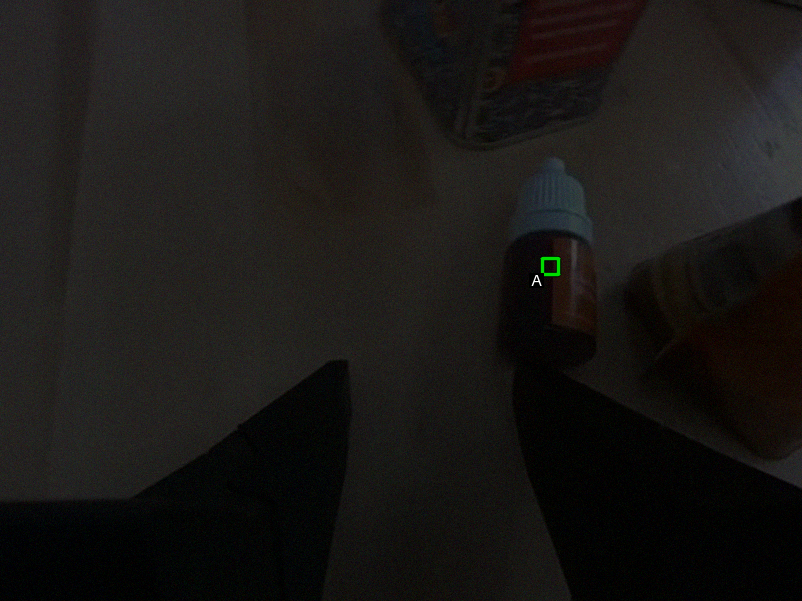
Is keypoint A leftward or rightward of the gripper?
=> right
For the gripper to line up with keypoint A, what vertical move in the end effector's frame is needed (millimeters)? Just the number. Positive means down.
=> -26
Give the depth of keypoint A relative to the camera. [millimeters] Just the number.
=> 100
